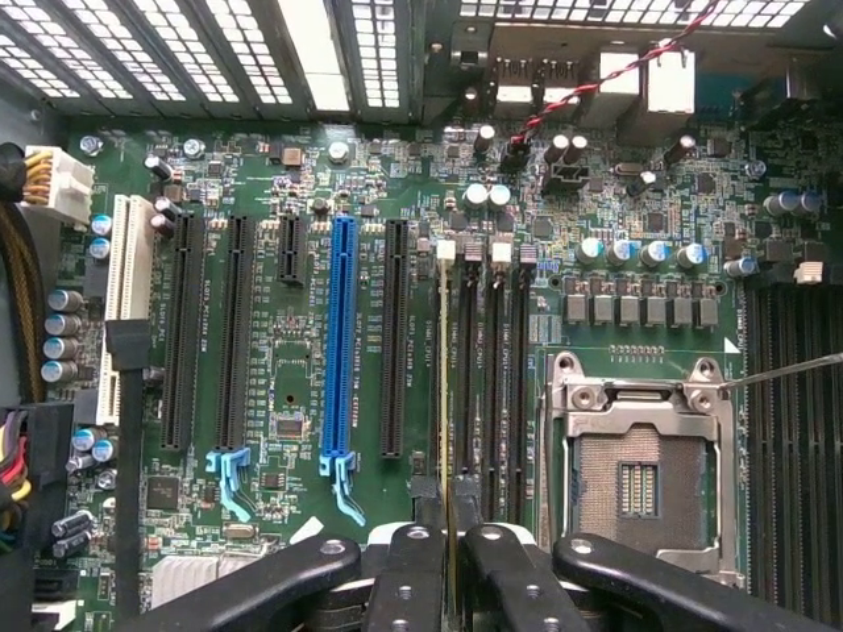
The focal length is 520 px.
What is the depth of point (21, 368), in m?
0.20
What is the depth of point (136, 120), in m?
0.21
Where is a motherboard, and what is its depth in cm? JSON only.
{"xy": [283, 394], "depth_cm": 20.2}
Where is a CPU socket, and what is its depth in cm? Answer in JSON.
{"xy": [642, 474], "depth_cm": 19.8}
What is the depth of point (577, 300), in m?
0.20
